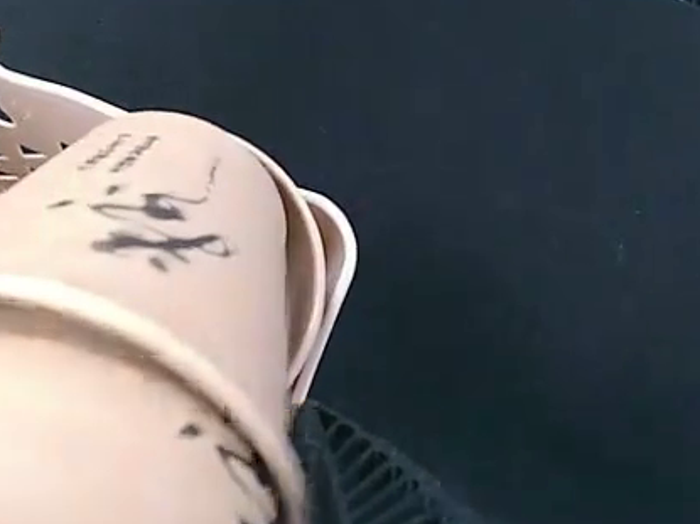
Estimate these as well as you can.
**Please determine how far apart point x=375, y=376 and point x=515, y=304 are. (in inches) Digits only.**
2.9

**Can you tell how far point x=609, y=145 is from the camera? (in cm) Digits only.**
38.0

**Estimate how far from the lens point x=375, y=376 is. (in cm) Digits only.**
33.1

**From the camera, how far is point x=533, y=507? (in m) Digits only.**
0.331

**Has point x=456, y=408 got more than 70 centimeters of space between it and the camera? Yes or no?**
no

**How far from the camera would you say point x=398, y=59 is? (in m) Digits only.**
0.371

